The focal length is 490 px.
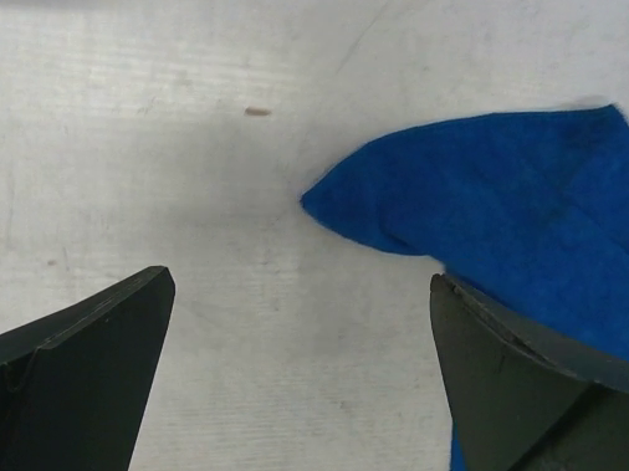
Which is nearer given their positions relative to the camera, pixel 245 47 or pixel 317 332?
pixel 245 47

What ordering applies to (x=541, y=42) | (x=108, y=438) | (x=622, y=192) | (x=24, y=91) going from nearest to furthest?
(x=108, y=438) → (x=24, y=91) → (x=541, y=42) → (x=622, y=192)

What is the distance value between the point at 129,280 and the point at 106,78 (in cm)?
13.4

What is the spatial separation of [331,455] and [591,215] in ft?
0.686

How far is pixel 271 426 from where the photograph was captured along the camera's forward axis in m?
0.278

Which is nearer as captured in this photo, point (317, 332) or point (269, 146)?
point (269, 146)

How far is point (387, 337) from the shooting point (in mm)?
281

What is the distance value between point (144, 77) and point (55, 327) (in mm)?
162

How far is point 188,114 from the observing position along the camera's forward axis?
0.234 m

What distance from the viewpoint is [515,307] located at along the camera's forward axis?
0.284m

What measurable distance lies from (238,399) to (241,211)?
4.13 inches

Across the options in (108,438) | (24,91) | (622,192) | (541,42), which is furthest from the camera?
(622,192)

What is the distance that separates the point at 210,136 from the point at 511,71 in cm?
16.4

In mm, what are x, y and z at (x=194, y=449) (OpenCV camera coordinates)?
(-67, 119, 272)

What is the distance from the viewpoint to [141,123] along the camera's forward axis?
231 millimetres

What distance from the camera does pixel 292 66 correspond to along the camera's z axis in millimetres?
239

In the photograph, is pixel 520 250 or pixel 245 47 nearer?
pixel 245 47

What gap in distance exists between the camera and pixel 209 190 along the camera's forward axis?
0.244m

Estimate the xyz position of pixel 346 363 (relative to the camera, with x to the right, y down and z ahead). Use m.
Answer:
(0.018, 0.073, 0.279)

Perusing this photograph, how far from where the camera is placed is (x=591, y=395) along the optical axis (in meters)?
0.063

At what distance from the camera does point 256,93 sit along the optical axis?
0.238 metres

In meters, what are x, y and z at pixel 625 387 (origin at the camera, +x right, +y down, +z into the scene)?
(0.042, 0.021, 0.066)

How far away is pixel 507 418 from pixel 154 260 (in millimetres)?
195
